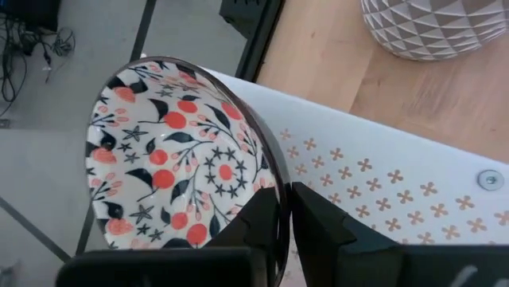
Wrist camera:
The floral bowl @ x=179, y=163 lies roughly eight centimetres from the fingertips.
